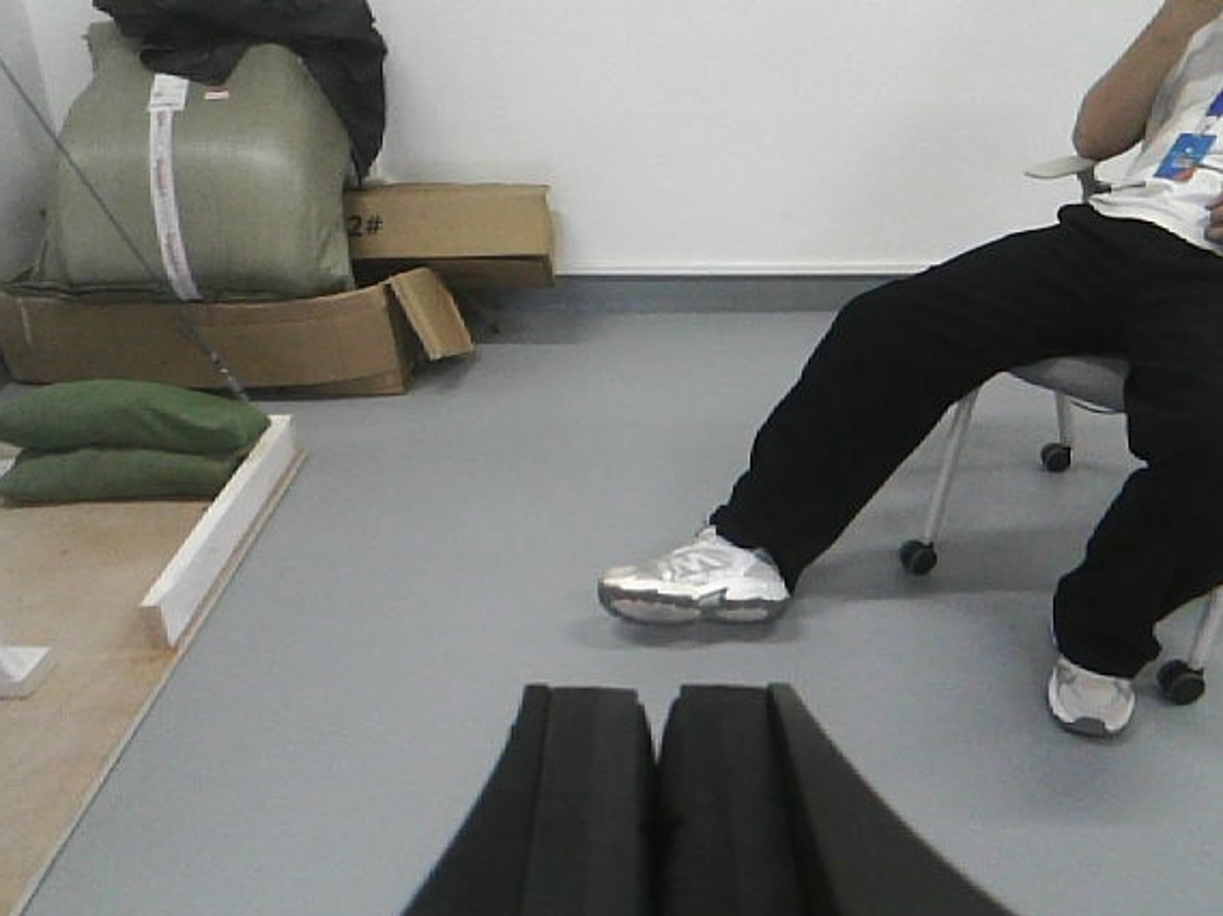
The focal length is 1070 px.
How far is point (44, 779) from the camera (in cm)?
135.6
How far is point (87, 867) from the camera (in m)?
1.25
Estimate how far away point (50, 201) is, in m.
2.20
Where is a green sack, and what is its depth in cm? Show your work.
Location: (82, 413)
Edge pixels: (123, 445), (124, 380)
Apparent size = √((124 - 123)² + (445 - 380)²) = 65 px
Physical size ≈ 12.0 cm
Depth = focal length × physical size / apparent size = 1070 × 12.0 / 65 = 197.5 cm
